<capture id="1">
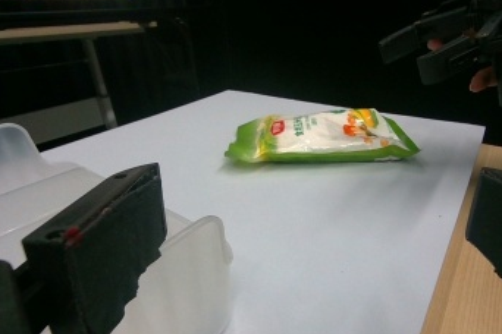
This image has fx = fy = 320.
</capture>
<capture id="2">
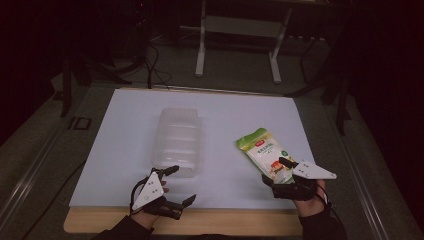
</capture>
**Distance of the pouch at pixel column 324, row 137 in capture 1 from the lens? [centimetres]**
38.5

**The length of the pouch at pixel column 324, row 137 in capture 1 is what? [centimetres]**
21.5

